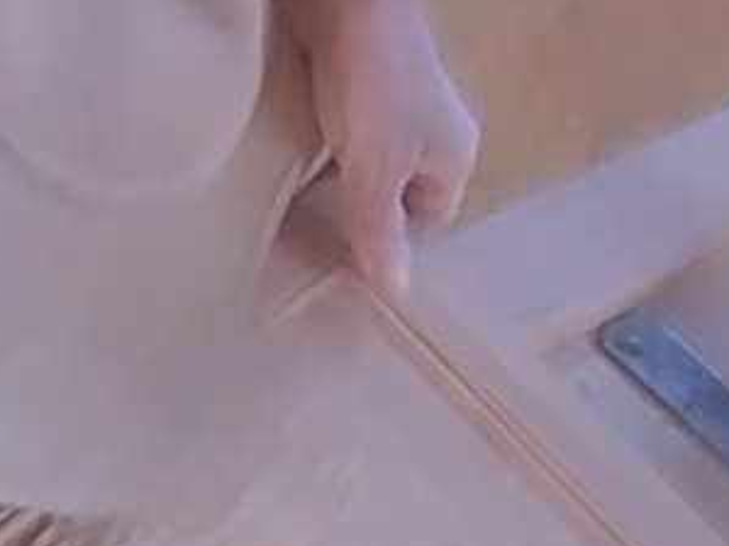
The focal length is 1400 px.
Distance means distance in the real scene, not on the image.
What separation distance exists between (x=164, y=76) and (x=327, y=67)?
0.269 feet

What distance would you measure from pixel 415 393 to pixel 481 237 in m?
0.071

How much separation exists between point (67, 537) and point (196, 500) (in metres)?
0.046

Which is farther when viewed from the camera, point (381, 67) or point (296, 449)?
point (296, 449)

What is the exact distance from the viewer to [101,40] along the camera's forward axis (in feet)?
1.260

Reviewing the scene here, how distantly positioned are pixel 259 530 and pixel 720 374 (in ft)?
0.655

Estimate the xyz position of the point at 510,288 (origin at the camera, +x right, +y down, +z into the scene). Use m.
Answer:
(0.058, 0.006, 0.551)

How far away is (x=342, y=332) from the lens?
21.22 inches

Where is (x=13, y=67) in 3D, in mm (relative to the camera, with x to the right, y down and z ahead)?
(-87, -51, 362)

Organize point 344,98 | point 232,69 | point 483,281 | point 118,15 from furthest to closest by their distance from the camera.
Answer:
point 483,281 > point 344,98 > point 232,69 > point 118,15

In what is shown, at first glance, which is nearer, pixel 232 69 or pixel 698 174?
pixel 232 69

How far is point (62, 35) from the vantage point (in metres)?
0.372

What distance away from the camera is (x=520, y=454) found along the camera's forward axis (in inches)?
20.52

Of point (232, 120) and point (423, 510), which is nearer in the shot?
point (232, 120)

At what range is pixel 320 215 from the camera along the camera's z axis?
56.8cm

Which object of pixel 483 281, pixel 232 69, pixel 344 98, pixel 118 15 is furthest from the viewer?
pixel 483 281

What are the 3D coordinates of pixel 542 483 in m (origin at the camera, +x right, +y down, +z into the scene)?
(0.066, 0.079, 0.517)

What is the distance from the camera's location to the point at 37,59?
14.46 inches

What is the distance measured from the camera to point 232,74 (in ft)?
1.427

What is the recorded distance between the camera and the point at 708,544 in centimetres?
50.5

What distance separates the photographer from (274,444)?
20.38 inches

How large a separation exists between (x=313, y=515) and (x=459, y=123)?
15.2 centimetres

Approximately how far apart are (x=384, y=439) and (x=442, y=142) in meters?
0.112
